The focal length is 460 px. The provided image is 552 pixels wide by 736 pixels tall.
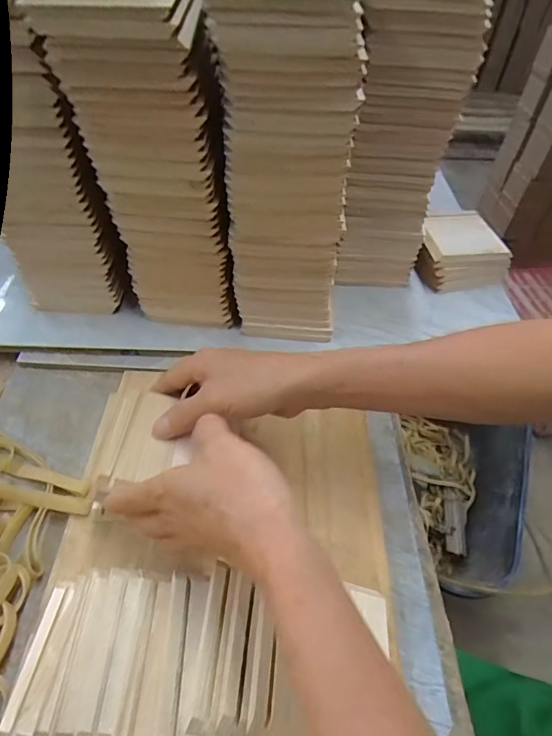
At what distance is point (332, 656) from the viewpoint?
0.618 ft

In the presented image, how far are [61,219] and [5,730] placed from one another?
0.403m

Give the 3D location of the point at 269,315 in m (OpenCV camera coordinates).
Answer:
(-0.007, -0.056, 0.498)

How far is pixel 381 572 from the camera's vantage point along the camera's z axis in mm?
357

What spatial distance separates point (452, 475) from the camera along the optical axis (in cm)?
111.8

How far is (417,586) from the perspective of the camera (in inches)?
14.10

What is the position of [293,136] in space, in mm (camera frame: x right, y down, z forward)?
(13, -174, 358)

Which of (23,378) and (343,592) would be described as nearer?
(343,592)

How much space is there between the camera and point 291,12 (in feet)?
0.966

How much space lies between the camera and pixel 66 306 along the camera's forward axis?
513mm

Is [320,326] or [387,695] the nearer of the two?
[387,695]

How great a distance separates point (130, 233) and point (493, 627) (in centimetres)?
106.9

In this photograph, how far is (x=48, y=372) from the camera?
0.481m

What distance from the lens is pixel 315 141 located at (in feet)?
1.182

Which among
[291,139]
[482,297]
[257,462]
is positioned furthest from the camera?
[482,297]

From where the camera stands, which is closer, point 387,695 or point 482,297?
point 387,695

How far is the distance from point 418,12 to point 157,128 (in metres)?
0.221

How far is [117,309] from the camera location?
1.706 feet

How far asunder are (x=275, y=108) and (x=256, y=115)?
0.048 ft

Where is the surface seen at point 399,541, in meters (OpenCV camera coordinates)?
(0.103, 0.146, 0.384)

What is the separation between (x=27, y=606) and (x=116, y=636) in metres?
0.094

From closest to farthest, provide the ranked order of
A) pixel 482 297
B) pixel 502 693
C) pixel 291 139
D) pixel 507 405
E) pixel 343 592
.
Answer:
pixel 343 592 < pixel 507 405 < pixel 291 139 < pixel 502 693 < pixel 482 297

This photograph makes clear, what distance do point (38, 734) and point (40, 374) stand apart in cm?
33.0
